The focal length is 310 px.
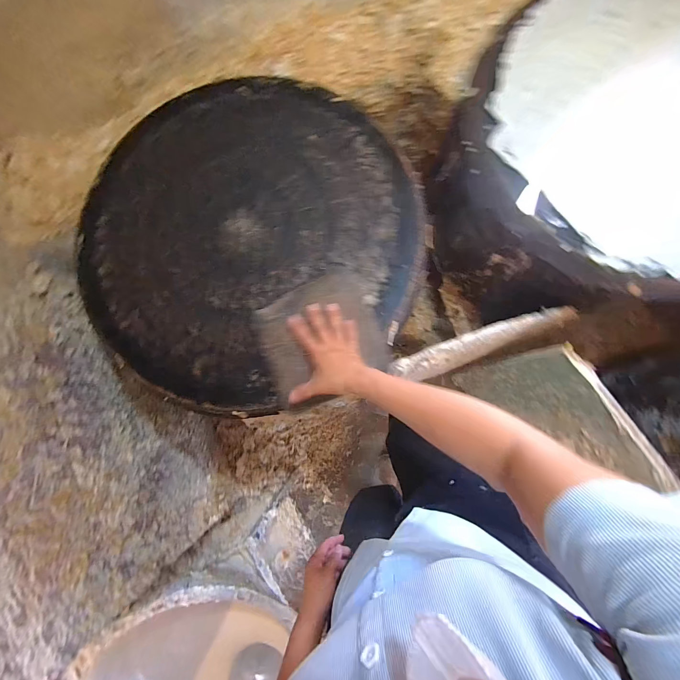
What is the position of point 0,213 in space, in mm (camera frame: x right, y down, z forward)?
(-727, -271, 670)

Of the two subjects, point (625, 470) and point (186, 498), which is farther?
point (186, 498)

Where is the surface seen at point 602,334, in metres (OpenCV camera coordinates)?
(0.989, -0.021, 1.177)

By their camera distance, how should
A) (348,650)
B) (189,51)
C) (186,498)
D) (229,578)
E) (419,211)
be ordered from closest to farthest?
(348,650) → (419,211) → (229,578) → (189,51) → (186,498)

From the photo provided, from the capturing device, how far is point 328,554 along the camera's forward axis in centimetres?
51.7

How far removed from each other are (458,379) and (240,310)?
83.9 cm

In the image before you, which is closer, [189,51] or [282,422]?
[189,51]

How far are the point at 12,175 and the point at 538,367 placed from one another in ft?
4.03

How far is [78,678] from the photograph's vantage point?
48.5cm

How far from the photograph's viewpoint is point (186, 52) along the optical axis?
0.70m

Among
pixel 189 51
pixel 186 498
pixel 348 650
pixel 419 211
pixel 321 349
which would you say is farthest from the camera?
pixel 186 498

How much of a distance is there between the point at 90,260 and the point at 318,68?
0.64m

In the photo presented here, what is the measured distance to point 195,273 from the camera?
0.56 m

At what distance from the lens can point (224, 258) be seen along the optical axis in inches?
21.75

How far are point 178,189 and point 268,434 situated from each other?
33.94 inches

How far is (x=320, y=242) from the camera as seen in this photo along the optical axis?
1.806 ft

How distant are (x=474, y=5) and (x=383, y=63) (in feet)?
0.77

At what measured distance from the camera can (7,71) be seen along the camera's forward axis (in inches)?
24.13

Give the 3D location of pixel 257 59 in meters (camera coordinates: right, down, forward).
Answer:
(-0.192, -0.655, 0.729)

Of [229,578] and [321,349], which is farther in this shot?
[229,578]

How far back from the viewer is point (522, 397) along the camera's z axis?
2.744 ft

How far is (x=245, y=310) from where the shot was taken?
54.1 centimetres

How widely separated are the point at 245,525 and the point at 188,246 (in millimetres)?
847
